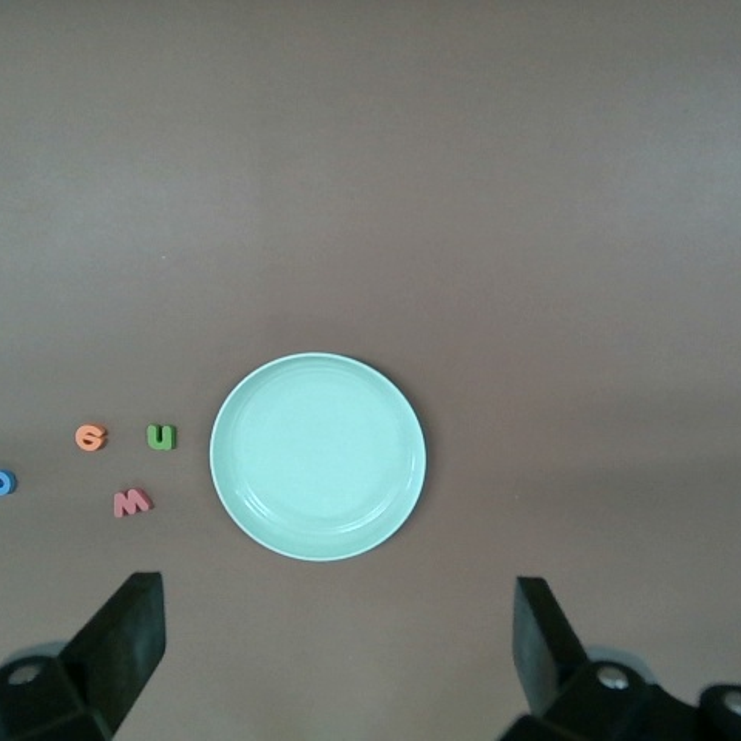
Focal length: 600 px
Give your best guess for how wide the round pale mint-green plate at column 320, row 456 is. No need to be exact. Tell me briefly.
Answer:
The estimated width of the round pale mint-green plate at column 320, row 456 is 8in.
